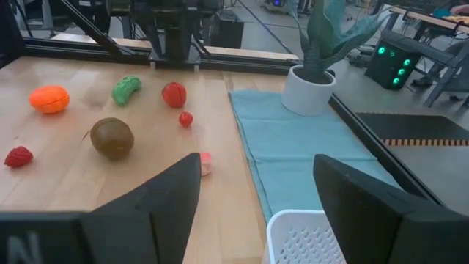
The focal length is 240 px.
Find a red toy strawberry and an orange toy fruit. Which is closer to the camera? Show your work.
Red toy strawberry: pixel (20, 157), depth ≈ 29.5 cm
Orange toy fruit: pixel (49, 98), depth ≈ 37.6 cm
Compare the depths: 29.5 < 37.6
Closer to the camera: red toy strawberry
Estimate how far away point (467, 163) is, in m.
1.875
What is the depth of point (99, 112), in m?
0.414
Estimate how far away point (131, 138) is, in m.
0.332
